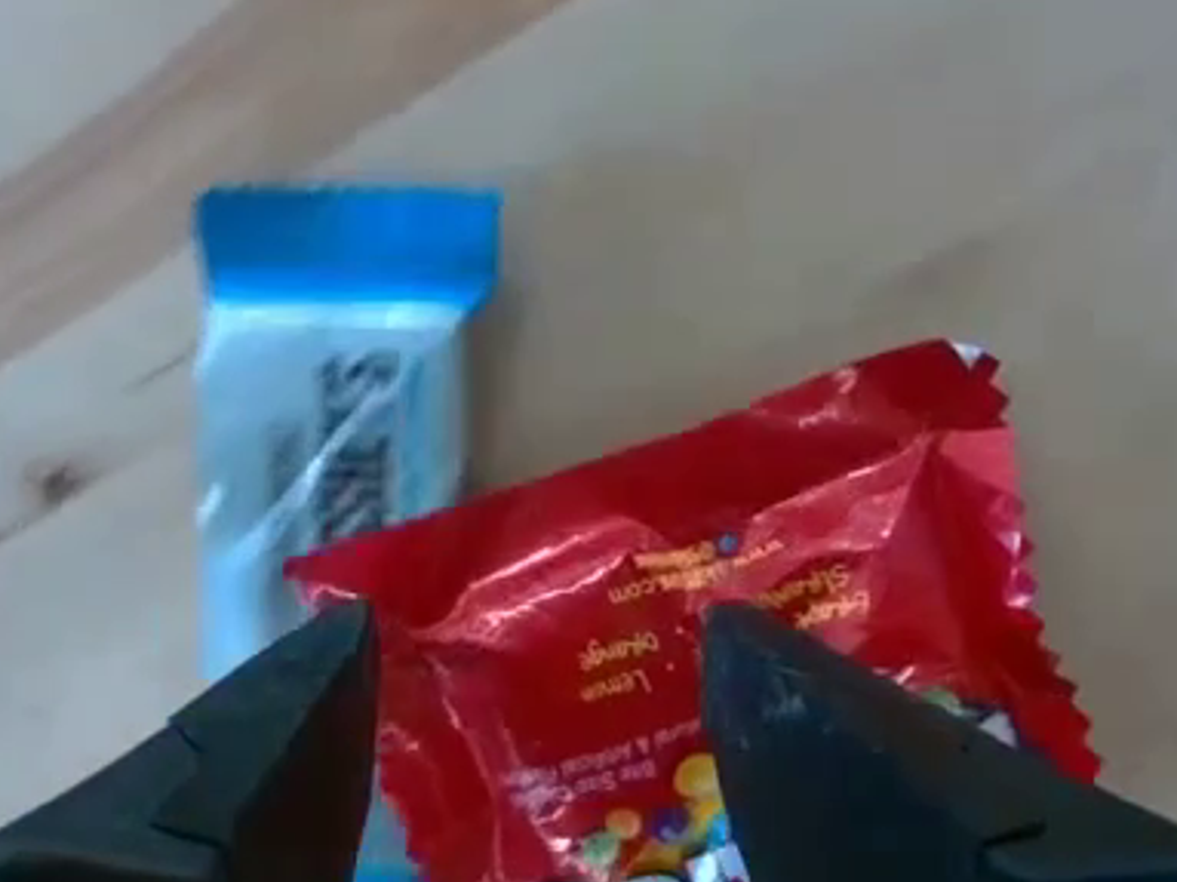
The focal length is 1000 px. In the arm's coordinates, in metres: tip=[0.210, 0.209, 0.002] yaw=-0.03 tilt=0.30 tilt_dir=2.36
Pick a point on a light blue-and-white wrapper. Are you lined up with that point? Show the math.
Light blue-and-white wrapper: at (336, 410)
Where the gripper would land: (553, 652)
Error right in the picture: about -0.026 m
Error up in the picture: about 0.026 m
Picture right, in the arm's axes = (cos(yaw), sin(yaw)) = (cos(-0.03), sin(-0.03)) = (1.000, -0.030)
Picture up, in the arm's axes = (-sin(yaw), cos(yaw)) = (0.030, 1.000)
Move = error right * picture right + error up * picture up = -0.026 * (1.000, -0.030) + 0.026 * (0.030, 1.000) = (-0.025, 0.027) m
Goal = tip + move = (0.210, 0.209) + (-0.025, 0.027) = (0.185, 0.236) m
Length of the move = sqrt((-0.025)^2 + 0.027^2) = 0.037 m
Lined up (within 0.02 m)? 0.037 >= 0.02, so no
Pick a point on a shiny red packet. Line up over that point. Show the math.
Shiny red packet: at (610, 637)
Where the gripper would land: (553, 652)
Error right in the picture: about 0.007 m
Error up in the picture: about 0.002 m
Picture right, in the arm's axes = (cos(yaw), sin(yaw)) = (cos(-0.03), sin(-0.03)) = (1.000, -0.030)
Picture up, in the arm's axes = (-sin(yaw), cos(yaw)) = (0.030, 1.000)
Move = error right * picture right + error up * picture up = 0.007 * (1.000, -0.030) + 0.002 * (0.030, 1.000) = (0.007, 0.002) m
Goal = tip + move = (0.210, 0.209) + (0.007, 0.002) = (0.217, 0.211) m
Length of the move = sqrt(0.007^2 + 0.002^2) = 0.007 m
Lined up already (within 0.02 m)? 0.007 < 0.02, so yes
